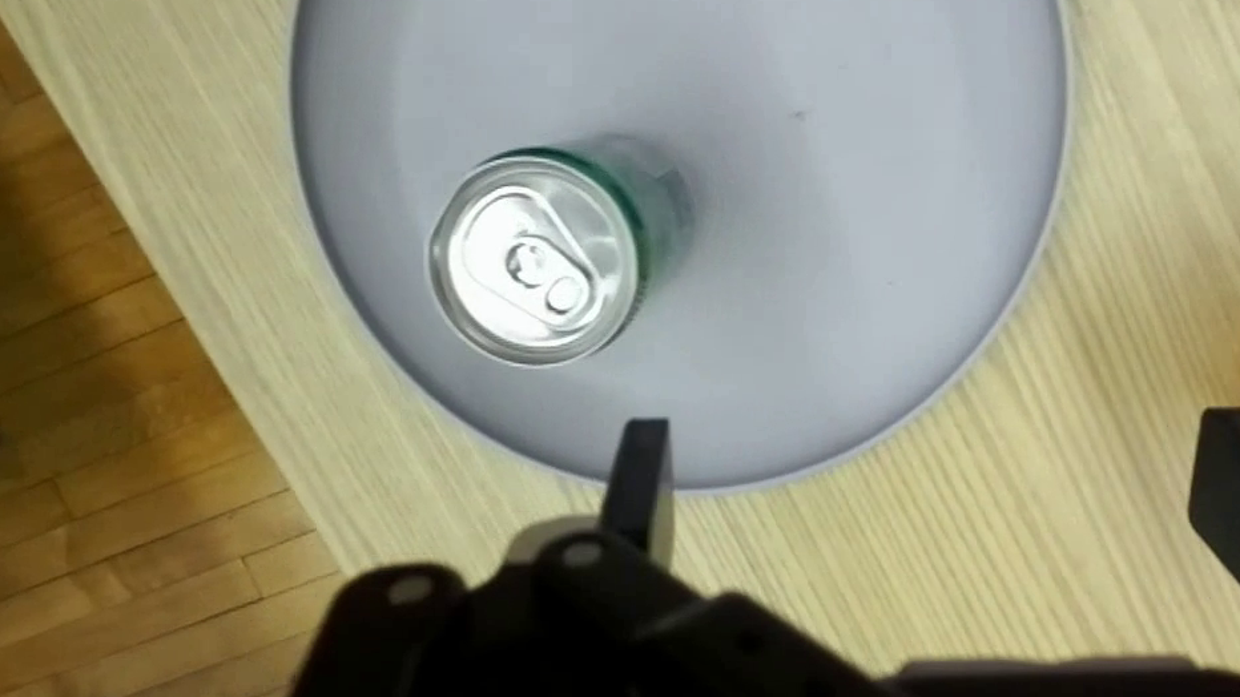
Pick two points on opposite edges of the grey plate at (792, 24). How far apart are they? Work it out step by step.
Real span ≈ 26.5 cm
Edge pixels: (304, 181), (1057, 181)
Span in pixels = 1057 − 304 = 753 px
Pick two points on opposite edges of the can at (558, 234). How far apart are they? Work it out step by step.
Real span ≈ 5.4 cm
Edge pixels: (545, 146), (578, 358)
Span in pixels = √((578 − 545)² + (358 − 146)²) = 215 px
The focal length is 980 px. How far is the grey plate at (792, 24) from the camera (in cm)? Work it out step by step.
Depth = focal length × real span ÷ span in pixels = 980 × 26.5 ÷ 753 = 34.5 cm
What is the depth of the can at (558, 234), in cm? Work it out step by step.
Depth = focal length × real span ÷ span in pixels = 980 × 5.4 ÷ 215 = 24.6 cm
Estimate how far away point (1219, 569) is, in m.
0.35
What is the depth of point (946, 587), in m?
0.36
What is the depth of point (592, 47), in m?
0.34
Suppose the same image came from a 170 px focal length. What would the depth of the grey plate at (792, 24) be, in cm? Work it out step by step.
Depth = focal length × real span ÷ span in pixels = 170 × 26.5 ÷ 753 = 6.0 cm
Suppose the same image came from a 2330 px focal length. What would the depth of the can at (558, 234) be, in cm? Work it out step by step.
Depth = focal length × real span ÷ span in pixels = 2330 × 5.4 ÷ 215 = 58.5 cm
